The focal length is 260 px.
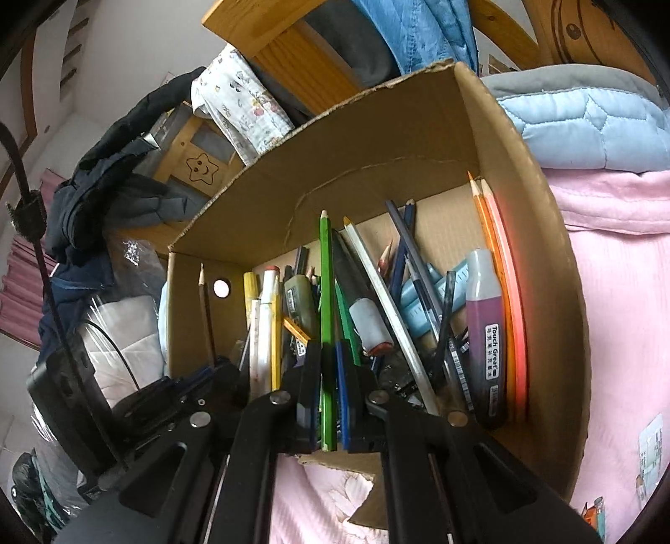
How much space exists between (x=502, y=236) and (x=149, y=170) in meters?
0.696

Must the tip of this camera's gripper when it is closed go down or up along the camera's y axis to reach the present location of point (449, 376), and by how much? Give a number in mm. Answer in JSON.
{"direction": "down", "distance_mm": 19}

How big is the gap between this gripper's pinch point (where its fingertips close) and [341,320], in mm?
54

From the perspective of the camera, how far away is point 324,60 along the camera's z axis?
12.8 cm

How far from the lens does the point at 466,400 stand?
12.1 cm

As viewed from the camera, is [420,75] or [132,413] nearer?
[420,75]

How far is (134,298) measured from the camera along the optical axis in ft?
1.341

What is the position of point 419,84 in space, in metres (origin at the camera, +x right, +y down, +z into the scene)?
(0.042, -0.090, 0.087)

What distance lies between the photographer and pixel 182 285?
23.1 cm

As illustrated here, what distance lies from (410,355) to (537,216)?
4.16 inches

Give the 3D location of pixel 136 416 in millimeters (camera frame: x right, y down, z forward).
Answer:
(-156, 111, 144)

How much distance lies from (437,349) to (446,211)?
0.329 ft

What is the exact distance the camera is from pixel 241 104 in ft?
1.708

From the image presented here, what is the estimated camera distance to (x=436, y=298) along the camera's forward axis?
0.148 metres

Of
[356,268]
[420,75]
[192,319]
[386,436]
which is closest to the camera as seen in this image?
[386,436]

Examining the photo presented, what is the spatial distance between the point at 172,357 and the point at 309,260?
0.539 ft

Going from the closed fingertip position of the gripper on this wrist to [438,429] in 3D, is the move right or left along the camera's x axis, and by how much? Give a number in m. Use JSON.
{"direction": "right", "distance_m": 0.033}

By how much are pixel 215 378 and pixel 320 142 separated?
6.82 inches

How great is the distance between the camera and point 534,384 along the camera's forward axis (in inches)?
3.79

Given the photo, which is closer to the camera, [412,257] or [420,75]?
[420,75]

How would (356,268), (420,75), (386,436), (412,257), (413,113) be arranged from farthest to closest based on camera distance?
(356,268), (412,257), (413,113), (420,75), (386,436)

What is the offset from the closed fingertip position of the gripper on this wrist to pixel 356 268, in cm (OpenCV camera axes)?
(2.0, -4.5, 6.1)

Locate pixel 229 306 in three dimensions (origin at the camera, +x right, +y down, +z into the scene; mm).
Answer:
(-109, 29, 271)

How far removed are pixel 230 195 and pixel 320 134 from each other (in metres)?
0.082

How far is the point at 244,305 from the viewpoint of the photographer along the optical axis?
286 mm

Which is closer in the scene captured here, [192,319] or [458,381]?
[458,381]

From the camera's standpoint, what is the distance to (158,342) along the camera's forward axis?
42.3 centimetres
